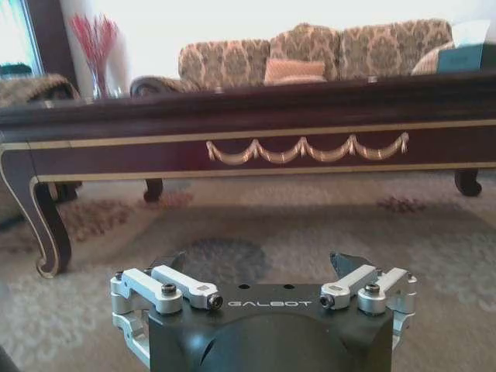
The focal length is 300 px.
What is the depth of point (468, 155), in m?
0.661
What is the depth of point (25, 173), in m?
0.841
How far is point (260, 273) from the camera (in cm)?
88.3
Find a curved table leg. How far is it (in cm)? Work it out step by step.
Pixel: (32, 194)
Endpoints: (14, 150), (59, 271)
Apparent span = √((59 - 14)² + (271 - 150)²) = 129 px
Actual span ≈ 37.9 cm
Depth = focal length × actual span / apparent span = 300 × 37.9 / 129 = 88.1 cm
